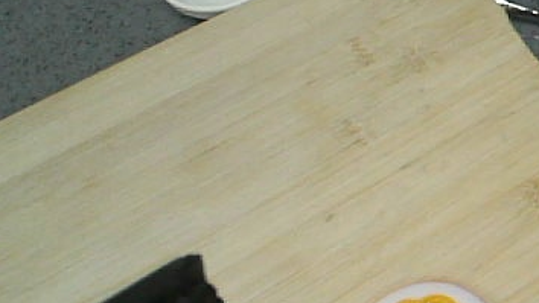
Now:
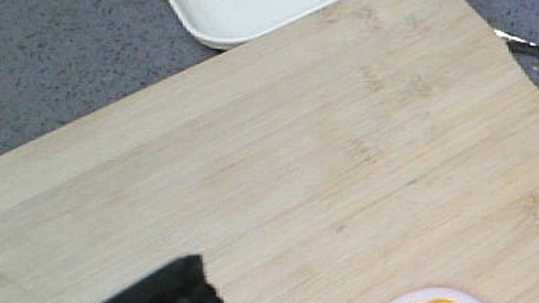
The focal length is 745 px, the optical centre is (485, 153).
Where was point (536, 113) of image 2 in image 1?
[538, 89]
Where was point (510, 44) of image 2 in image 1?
[510, 12]
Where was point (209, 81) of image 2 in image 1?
[187, 54]
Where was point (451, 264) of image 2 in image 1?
[447, 256]
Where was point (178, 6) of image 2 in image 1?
out of view
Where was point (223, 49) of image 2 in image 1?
[202, 18]
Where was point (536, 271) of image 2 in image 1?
[538, 265]
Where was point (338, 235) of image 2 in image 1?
[327, 225]
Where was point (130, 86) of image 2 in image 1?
[104, 58]
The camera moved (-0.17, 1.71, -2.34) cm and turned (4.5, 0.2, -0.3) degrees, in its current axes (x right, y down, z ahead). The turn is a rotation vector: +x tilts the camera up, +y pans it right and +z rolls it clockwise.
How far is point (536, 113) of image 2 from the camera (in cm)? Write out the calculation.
In image 1: (538, 89)
Lens distortion: small
With the camera's turn undone = (538, 89) rotated by (-4.5, -0.2, 0.3) degrees = (535, 148)
Shift in y = 148 - 113 = 35 px
Pixels from centre = 148 - 153 = -5 px
Depth = (focal length × move down - pixels from centre × move ahead) / shift = (745 × 1.71 - (-5) × (-2.34)) / 35 = (1273.95 - 11.7) / 35 = 1262.25 / 35 = 36.1 cm
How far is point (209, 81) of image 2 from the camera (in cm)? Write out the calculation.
In image 1: (187, 54)
Lens distortion: small
With the camera's turn undone = (187, 54) rotated by (-4.5, -0.2, 0.3) degrees = (187, 111)
Shift in y = 111 - 81 = 30 px
Pixels from centre = 111 - 153 = -42 px
Depth = (focal length × move down - pixels from centre × move ahead) / shift = (745 × 1.71 - (-42) × (-2.34)) / 30 = (1273.95 - 98.28) / 30 = 1175.67 / 30 = 39.2 cm
